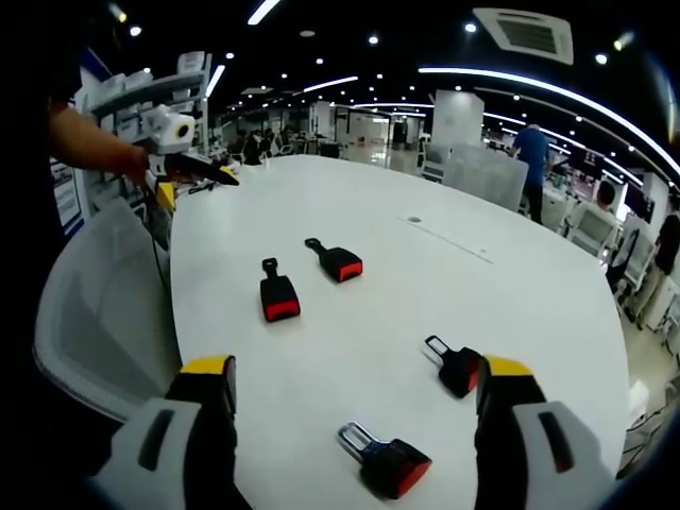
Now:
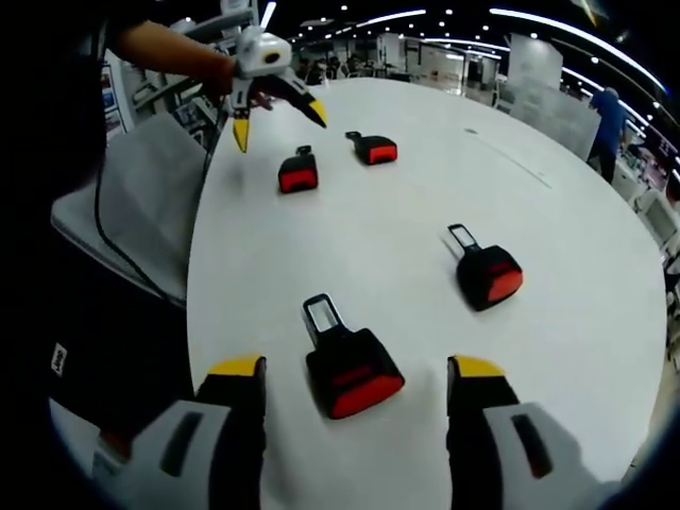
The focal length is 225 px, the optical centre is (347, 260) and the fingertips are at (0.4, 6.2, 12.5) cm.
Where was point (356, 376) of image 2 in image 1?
[405, 469]
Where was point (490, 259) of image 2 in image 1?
[464, 362]
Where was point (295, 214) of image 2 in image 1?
[289, 345]
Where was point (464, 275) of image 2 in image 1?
[446, 377]
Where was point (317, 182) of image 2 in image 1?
[299, 309]
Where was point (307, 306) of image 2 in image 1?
[342, 434]
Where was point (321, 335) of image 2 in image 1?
[363, 452]
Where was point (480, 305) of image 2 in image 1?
[463, 393]
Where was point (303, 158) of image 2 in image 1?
[279, 283]
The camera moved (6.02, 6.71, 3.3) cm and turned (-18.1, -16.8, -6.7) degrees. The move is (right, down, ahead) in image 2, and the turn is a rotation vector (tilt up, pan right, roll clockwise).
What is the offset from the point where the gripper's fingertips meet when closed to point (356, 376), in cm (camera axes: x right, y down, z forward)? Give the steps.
In image 1: (405, 469)
Lens distortion: too large to triangulate
Depth ≈ 11.0 cm
Right of the camera ≈ 0.5 cm
Down from the camera ≈ 6.3 cm
Offset = (right, down, depth) - fingertips = (0.5, 6.3, 11.0) - (0.4, 6.2, 12.5) = (0.1, 0.1, -1.5) cm
Between the fingers? yes
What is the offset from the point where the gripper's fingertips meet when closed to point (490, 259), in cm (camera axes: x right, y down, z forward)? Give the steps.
In image 1: (464, 362)
Lens distortion: too large to triangulate
Depth ≈ 15.4 cm
Right of the camera ≈ 11.4 cm
Down from the camera ≈ 0.0 cm
Offset = (right, down, depth) - fingertips = (11.4, 0.0, 15.4) - (0.4, 6.2, 12.5) = (11.0, -6.2, 2.9) cm
Between the fingers? no
